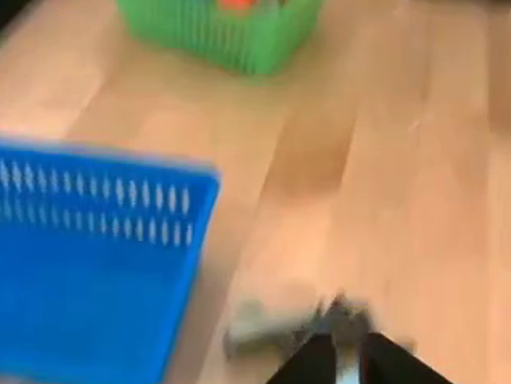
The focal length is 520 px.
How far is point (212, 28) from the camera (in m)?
0.37
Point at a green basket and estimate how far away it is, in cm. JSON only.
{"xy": [249, 40], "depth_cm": 36.1}
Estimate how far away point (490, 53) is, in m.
0.43
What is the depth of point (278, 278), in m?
0.29
